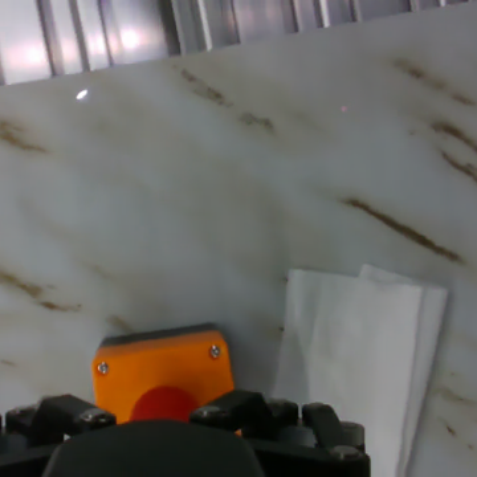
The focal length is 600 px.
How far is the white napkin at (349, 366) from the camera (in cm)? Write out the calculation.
Physical size ≈ 9.8 cm
Edges: (282, 352), (425, 382)
Size in pixels = √((425 - 282)² + (382 - 352)²) = 146 px
Distance from the camera = focal length · physical size / size in pixels = 600 · 9.8 / 146 = 40.3 cm
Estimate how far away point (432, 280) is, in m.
0.399
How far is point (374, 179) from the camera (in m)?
0.398
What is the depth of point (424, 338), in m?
0.400
